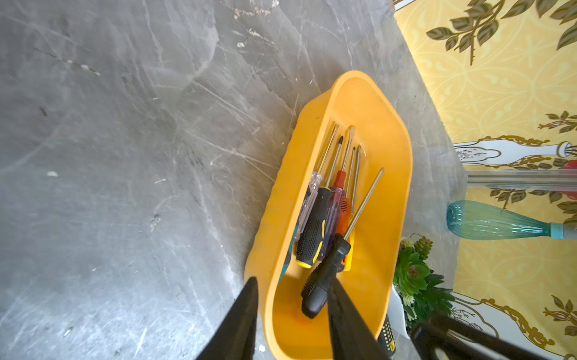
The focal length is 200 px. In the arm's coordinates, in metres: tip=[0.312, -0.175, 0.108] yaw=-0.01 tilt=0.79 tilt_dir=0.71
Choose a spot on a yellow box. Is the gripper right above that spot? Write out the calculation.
Yellow box: at (355, 104)
Spot straight below the gripper: (218, 238)
Offset right in the picture ≈ 0.152 m
Offset up in the picture ≈ 0.134 m
Picture right, in the arm's axes = (cos(yaw), sin(yaw)) = (cos(-0.01), sin(-0.01)) = (1.000, -0.010)
Picture up, in the arm's axes = (-sin(yaw), cos(yaw)) = (0.010, 1.000)
Move = offset right × picture right + offset up × picture up = 0.152 × (1.000, -0.010) + 0.134 × (0.010, 1.000) = (0.153, 0.132) m
Goal = tip + move = (0.312, -0.175) + (0.153, 0.132) = (0.465, -0.043) m
Length of the move = √(0.153² + 0.132²) = 0.202 m
Lined up (within 0.02 m)? 0.202 ≥ 0.02, so no
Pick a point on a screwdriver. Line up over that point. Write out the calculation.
Screwdriver: at (315, 290)
Spot straight below the gripper: (218, 238)
Offset right in the picture ≈ 0.096 m
Offset up in the picture ≈ -0.063 m
Picture right, in the arm's axes = (cos(yaw), sin(yaw)) = (cos(-0.01), sin(-0.01)) = (1.000, -0.010)
Picture up, in the arm's axes = (-sin(yaw), cos(yaw)) = (0.010, 1.000)
Move = offset right × picture right + offset up × picture up = 0.096 × (1.000, -0.010) + (-0.063) × (0.010, 1.000) = (0.095, -0.064) m
Goal = tip + move = (0.312, -0.175) + (0.095, -0.064) = (0.407, -0.239) m
Length of the move = √(0.095² + (-0.064)²) = 0.115 m
Lined up already (within 0.02 m)? 0.115 ≥ 0.02, so no
